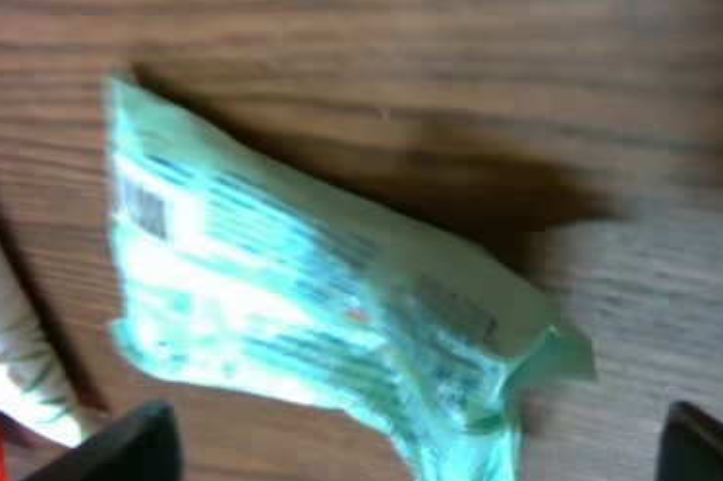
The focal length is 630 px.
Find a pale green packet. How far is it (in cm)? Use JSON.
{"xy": [312, 302], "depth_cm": 13.2}
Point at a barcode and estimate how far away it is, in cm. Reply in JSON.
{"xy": [147, 209], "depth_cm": 14.1}
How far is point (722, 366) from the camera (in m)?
0.132
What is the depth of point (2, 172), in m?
0.202
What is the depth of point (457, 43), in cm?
12.3
